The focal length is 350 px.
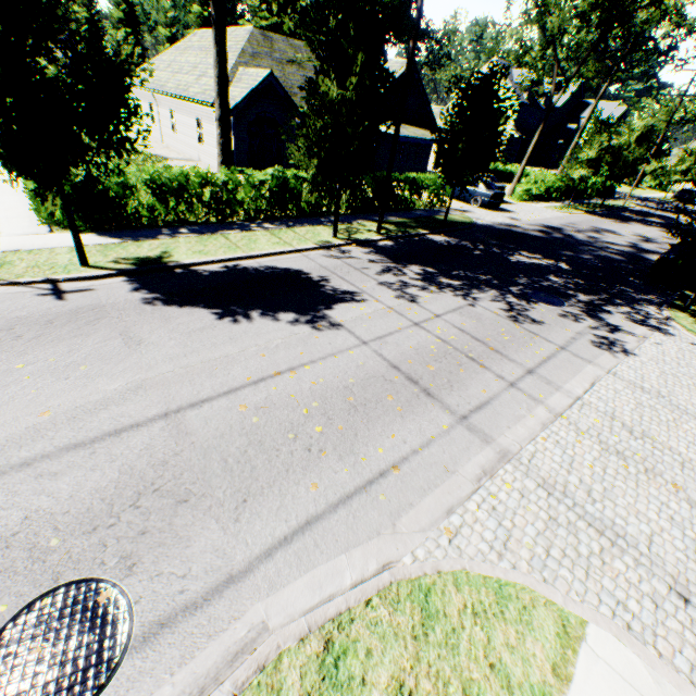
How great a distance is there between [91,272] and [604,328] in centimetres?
1395

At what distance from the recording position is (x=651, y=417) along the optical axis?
6902mm

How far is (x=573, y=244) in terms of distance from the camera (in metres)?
18.5

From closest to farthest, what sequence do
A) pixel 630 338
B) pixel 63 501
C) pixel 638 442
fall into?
pixel 63 501
pixel 638 442
pixel 630 338

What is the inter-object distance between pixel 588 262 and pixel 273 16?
182ft

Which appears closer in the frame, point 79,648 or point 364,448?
point 79,648

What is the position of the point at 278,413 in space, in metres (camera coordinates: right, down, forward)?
(-1.13, 1.08, 5.71)

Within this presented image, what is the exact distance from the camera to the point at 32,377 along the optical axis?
5.62 meters

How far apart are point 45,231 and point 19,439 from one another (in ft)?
28.0

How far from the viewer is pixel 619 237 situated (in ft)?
71.1

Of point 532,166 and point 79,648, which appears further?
point 532,166

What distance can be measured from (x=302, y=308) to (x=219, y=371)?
9.93 feet

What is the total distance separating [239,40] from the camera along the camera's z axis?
904 inches

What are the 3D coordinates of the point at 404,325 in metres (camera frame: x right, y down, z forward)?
(1.40, -0.56, 8.70)

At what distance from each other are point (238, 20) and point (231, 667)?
86.8 m

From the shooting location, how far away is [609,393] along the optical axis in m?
7.44

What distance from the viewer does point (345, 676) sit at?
10.2 ft

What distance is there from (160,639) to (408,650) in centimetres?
233

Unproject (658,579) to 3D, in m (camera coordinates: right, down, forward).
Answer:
(3.82, 2.84, 4.28)

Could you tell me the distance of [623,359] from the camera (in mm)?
8797

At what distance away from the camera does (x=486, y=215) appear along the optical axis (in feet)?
69.9

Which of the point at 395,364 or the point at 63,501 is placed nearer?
the point at 63,501

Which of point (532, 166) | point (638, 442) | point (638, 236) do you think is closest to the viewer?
point (638, 442)
